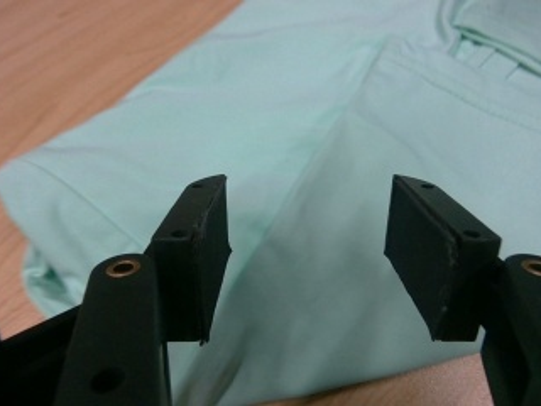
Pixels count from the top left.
**Question:** need distance the surface at (x=295, y=329) to the surface at (x=136, y=109)
Give it in m.
**Answer:** 0.12

**Question:** What depth does the camera see the surface at (x=107, y=144) at, in m?
**Answer:** 0.16

**Question:** Could you estimate how far the surface at (x=381, y=263) is from the camera, in m?
**Answer:** 0.11

**Question:** Please tell me the depth of the surface at (x=200, y=335) as seen from the camera. Give it in m.
**Answer:** 0.08

**Question:** What's the camera depth reading for the surface at (x=295, y=329), in m?
**Answer:** 0.10

**Question:** Camera-to-surface at (x=105, y=197) range, in m?
**Answer:** 0.15

